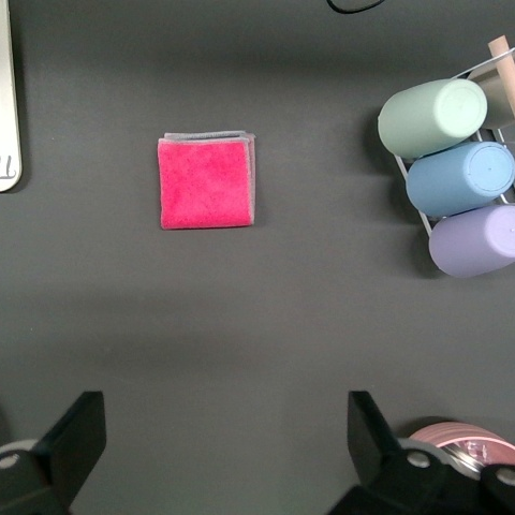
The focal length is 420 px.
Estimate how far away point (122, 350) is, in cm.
59.2
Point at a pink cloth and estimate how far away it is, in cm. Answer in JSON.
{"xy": [205, 172], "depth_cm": 52.5}
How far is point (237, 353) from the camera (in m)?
0.589
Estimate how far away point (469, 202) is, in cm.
41.2
